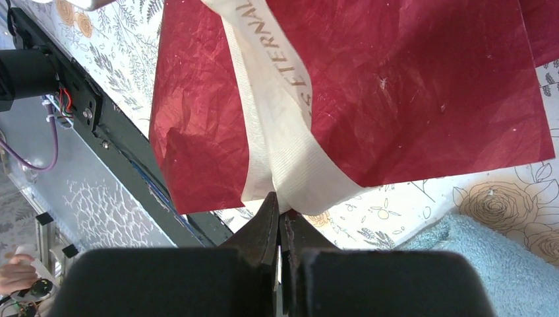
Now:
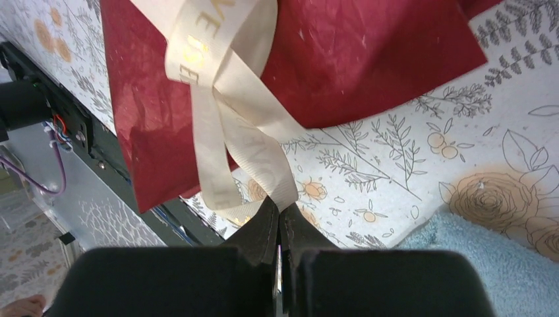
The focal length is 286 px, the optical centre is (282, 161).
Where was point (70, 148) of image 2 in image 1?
[69, 125]
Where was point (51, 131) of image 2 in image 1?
[50, 105]
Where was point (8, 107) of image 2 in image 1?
[16, 75]
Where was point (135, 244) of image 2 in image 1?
[126, 229]
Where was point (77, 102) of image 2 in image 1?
[89, 78]
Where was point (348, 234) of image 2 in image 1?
[359, 230]
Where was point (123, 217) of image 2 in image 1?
[118, 200]
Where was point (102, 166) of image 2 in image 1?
[106, 145]
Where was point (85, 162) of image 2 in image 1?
[85, 140]
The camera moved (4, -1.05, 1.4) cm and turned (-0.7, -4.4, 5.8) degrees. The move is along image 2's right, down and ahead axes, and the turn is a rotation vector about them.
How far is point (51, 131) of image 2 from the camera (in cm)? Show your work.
Same point in image 1: (50, 105)
Lens distortion: small
With the camera's turn undone = (50, 105) rotated by (0.7, 4.4, -5.8) degrees = (80, 126)
Disparity in x = 80 - 51 = 29 px
Pixels from centre = 80 - 282 = -202 px
Depth = (focal length · move right - pixels from centre · move ahead) / disparity = (286 · 4 - (-202) · 1.4) / 29 = (1144 - (-282.8)) / 29 = 1426.8 / 29 = 49.2 cm
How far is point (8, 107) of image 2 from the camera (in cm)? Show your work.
Same point in image 1: (16, 75)
Lens distortion: small
With the camera's turn undone = (16, 75) rotated by (0.7, 4.4, -5.8) degrees = (47, 102)
Disparity in x = 47 - 8 = 39 px
Pixels from centre = 47 - 282 = -235 px
Depth = (focal length · move right - pixels from centre · move ahead) / disparity = (286 · 4 - (-235) · 1.4) / 39 = (1144 - (-329)) / 39 = 1473 / 39 = 37.8 cm
